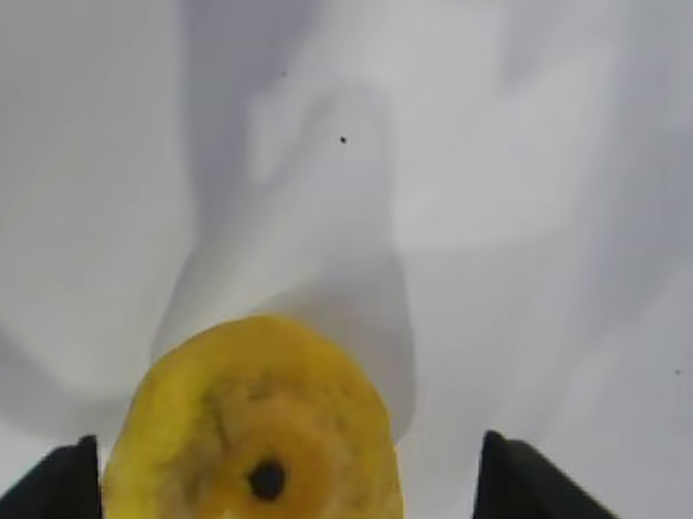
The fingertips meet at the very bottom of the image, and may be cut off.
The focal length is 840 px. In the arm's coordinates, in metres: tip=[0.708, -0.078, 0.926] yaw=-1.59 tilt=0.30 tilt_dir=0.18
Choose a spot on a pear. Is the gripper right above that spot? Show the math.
Pear: at (254, 483)
Where the gripper would land: (290, 446)
Error right in the picture ≈ -0.006 m
Error up in the picture ≈ -0.006 m
Picture right, in the arm's axes = (cos(yaw), sin(yaw)) = (cos(-1.59), sin(-1.59)) = (-0.019, -1.000)
Picture up, in the arm's axes = (-sin(yaw), cos(yaw)) = (1.000, -0.019)
Move = error right × picture right + error up × picture up = -0.006 × (-0.019, -1.000) + (-0.006) × (1.000, -0.019) = (-0.006, 0.006) m
Target = tip + move = (0.708, -0.078) + (-0.006, 0.006) = (0.702, -0.072) m
Distance to move = √((-0.006)² + 0.006²) = 0.008 m
Lined up (within 0.02 m)? 0.008 < 0.02, so yes
